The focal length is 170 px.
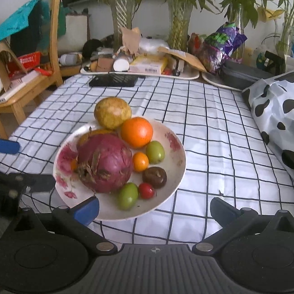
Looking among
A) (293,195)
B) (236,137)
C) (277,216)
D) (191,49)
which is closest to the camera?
(277,216)

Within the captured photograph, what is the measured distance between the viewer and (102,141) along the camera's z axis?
0.643ft

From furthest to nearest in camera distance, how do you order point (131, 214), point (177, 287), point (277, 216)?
point (131, 214) → point (277, 216) → point (177, 287)

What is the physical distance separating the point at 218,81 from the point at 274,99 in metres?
0.201

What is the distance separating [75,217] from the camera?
3.49 inches

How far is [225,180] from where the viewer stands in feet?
0.801

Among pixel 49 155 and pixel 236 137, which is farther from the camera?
pixel 236 137

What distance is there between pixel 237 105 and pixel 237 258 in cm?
44.8

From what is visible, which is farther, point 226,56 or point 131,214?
point 226,56

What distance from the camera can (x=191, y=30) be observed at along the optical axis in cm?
87.9

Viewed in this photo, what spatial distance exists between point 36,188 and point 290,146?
0.403 meters

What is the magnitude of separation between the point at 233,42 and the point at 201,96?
0.256 metres

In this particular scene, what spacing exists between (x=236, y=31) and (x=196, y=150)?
0.459 metres

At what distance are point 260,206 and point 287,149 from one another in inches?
5.64

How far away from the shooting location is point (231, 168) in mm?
260

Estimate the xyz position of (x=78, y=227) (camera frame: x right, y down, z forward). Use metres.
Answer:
(-0.032, 0.036, 0.067)

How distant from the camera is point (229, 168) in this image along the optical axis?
10.25 inches

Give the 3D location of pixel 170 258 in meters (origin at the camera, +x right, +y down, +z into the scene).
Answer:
(0.008, 0.038, 0.048)

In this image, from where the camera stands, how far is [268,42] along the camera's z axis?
28.32 inches

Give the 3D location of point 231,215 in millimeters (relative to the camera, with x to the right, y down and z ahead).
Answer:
(54, 43, 91)

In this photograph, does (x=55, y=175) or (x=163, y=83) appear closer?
(x=55, y=175)

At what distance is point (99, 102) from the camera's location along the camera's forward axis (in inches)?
10.31

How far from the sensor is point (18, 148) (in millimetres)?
190
